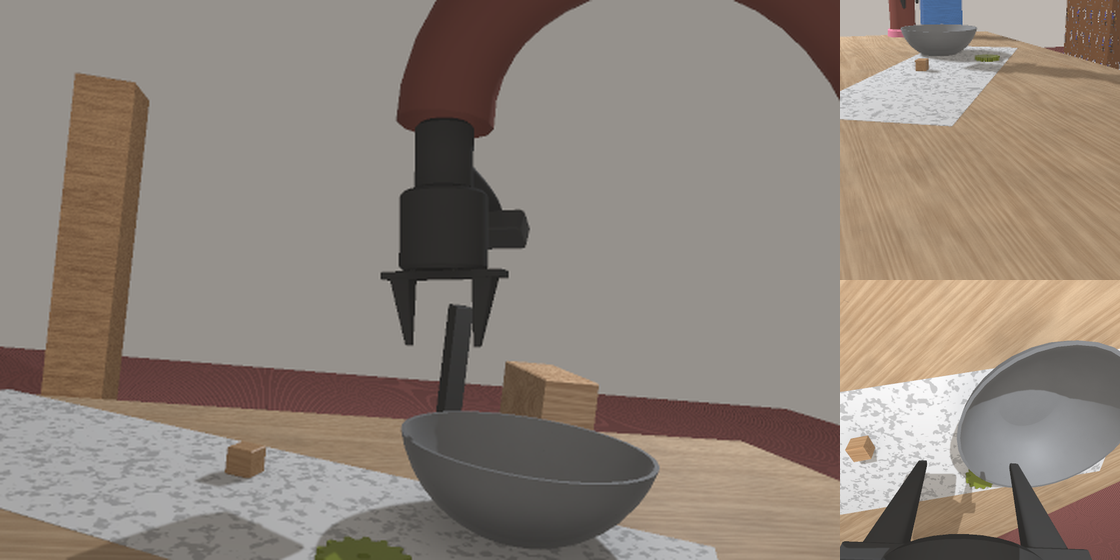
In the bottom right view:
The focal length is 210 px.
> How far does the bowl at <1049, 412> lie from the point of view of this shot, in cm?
24.9 cm
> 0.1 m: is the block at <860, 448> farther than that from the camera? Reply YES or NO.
YES
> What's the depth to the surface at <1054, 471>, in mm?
251 mm
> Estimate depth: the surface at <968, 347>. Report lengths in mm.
191 mm
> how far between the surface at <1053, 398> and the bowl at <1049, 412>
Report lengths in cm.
2.0 cm
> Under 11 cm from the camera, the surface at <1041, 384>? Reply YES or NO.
NO
